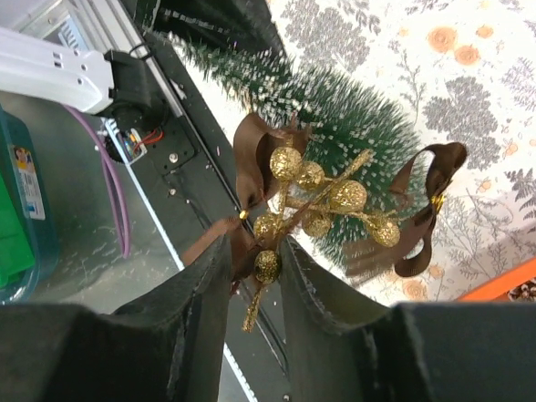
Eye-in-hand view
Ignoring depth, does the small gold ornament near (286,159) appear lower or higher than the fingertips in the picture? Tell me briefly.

The small gold ornament near (286,159) is higher in the picture.

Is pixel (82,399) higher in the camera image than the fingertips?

No.

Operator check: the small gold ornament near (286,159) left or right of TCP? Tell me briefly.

Right, I think.

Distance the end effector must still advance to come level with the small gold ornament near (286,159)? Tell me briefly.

Looks like 0.8 inches.

